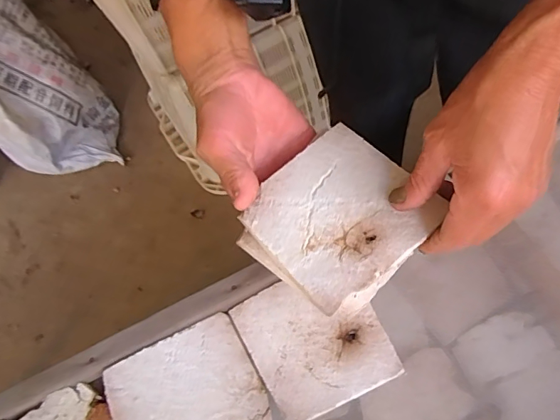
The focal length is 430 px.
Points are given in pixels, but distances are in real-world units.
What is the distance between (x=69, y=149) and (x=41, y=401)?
94.2 cm

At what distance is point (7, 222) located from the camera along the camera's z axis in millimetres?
1164

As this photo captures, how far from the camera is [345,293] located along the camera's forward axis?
25.9cm

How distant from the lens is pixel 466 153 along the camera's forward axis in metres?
0.224

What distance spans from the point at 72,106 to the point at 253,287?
0.968 metres

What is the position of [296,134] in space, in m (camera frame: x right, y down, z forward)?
(0.016, -0.056, 0.345)

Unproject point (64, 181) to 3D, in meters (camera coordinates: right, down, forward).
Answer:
(-0.516, -0.060, 1.191)

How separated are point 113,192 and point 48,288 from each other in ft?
0.862

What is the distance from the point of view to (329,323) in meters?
0.332

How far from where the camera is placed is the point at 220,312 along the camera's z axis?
353 millimetres

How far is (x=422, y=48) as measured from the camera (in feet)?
1.387

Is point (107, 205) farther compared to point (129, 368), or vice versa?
point (107, 205)

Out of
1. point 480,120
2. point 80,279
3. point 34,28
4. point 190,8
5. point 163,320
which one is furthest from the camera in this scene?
point 34,28

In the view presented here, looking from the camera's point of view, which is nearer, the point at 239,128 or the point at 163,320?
the point at 239,128

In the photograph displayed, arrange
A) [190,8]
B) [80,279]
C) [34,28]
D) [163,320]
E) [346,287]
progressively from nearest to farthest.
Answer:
[346,287]
[190,8]
[163,320]
[80,279]
[34,28]

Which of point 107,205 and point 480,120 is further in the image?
point 107,205

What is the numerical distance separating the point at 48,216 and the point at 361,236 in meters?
1.044

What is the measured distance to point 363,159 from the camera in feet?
1.024

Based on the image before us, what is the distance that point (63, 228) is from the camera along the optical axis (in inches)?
43.82

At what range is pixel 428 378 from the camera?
341mm

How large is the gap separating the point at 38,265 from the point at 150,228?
262 millimetres

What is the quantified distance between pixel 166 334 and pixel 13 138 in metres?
0.923

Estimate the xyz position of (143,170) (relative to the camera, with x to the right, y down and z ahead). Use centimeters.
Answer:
(-31.9, -8.7, 114.6)
